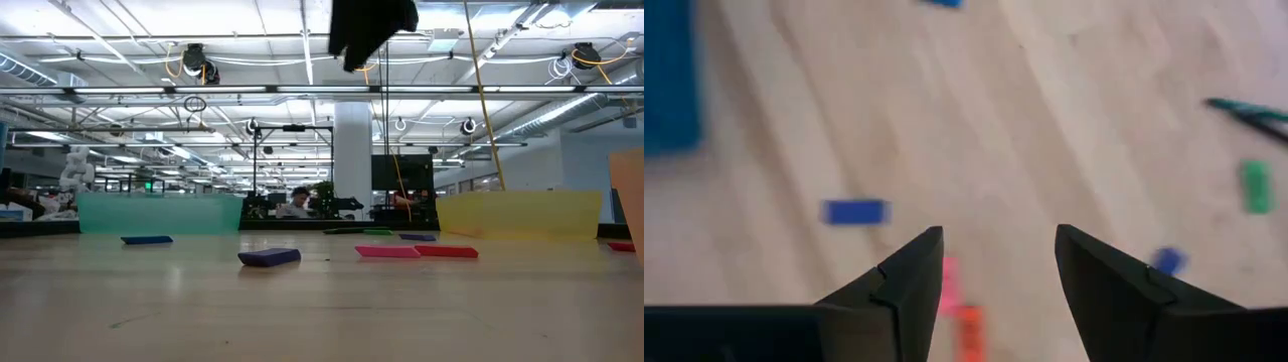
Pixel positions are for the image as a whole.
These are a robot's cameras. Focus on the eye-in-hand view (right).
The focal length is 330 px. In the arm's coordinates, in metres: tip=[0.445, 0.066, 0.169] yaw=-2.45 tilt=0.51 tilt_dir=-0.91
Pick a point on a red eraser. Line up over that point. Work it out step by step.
Red eraser: at (968, 332)
Where the gripper would land: (977, 234)
Error right in the picture ≈ -0.009 m
Error up in the picture ≈ -0.081 m
Picture right, in the arm's axes = (cos(yaw), sin(yaw)) = (cos(-2.45), sin(-2.45)) = (-0.770, -0.638)
Picture up, in the arm's axes = (-sin(yaw), cos(yaw)) = (0.638, -0.770)
Move = error right · picture right + error up · picture up = -0.009 · (-0.770, -0.638) + (-0.081) · (0.638, -0.770) = (-0.045, 0.068) m
Target = tip + move = (0.445, 0.066) + (-0.045, 0.068) = (0.400, 0.134) m
Length of the move = √((-0.045)² + 0.068²) = 0.082 m
Already lined up (within 0.02 m)? 0.082 ≥ 0.02, so no
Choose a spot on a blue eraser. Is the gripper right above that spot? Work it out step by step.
Blue eraser: at (854, 210)
Where the gripper would land: (977, 234)
Error right in the picture ≈ -0.105 m
Error up in the picture ≈ 0.019 m
Picture right, in the arm's axes = (cos(yaw), sin(yaw)) = (cos(-2.45), sin(-2.45)) = (-0.770, -0.638)
Picture up, in the arm's axes = (-sin(yaw), cos(yaw)) = (0.638, -0.770)
Move = error right · picture right + error up · picture up = -0.105 · (-0.770, -0.638) + 0.019 · (0.638, -0.770) = (0.093, 0.052) m
Target = tip + move = (0.445, 0.066) + (0.093, 0.052) = (0.538, 0.118) m
Length of the move = √(0.093² + 0.052²) = 0.107 m
Lined up (within 0.02 m)? 0.107 ≥ 0.02, so no
